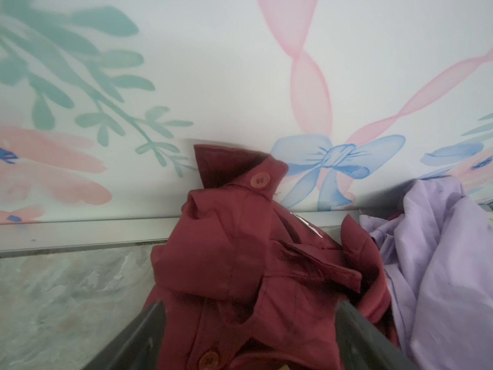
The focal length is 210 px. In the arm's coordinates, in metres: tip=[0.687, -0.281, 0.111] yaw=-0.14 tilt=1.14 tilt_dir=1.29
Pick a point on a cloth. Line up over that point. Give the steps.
Cloth: pixel (240, 253)
Where the gripper would land: (238, 319)
Offset right in the picture ≈ -0.005 m
Offset up in the picture ≈ 0.026 m
Picture right, in the arm's axes = (cos(yaw), sin(yaw)) = (cos(-0.14), sin(-0.14)) = (0.990, -0.140)
Picture up, in the arm's axes = (-sin(yaw), cos(yaw)) = (0.140, 0.990)
Move = offset right * picture right + offset up * picture up = -0.005 * (0.990, -0.140) + 0.026 * (0.140, 0.990) = (-0.001, 0.026) m
Target = tip + move = (0.687, -0.281) + (-0.001, 0.026) = (0.686, -0.255) m
Distance to move = sqrt((-0.001)^2 + 0.026^2) = 0.026 m
Lined up to begin with (within 0.02 m)? 0.026 >= 0.02, so no
